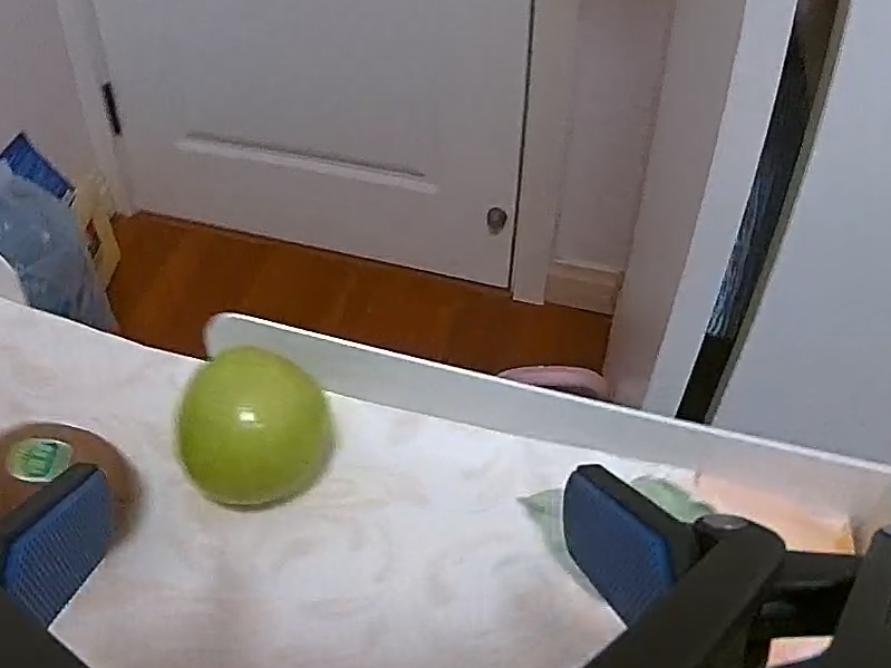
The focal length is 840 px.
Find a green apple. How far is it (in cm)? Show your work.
Location: (255, 432)
Edge pixels: (254, 348), (254, 505)
Size in the image = 505 - 348 = 157 px
Physical size: about 5.5 cm
Depth = focal length * physical size / size in the image = 840 * 5.5 / 157 = 29.4 cm
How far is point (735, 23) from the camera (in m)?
0.274
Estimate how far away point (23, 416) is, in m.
0.336
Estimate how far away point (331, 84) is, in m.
1.300
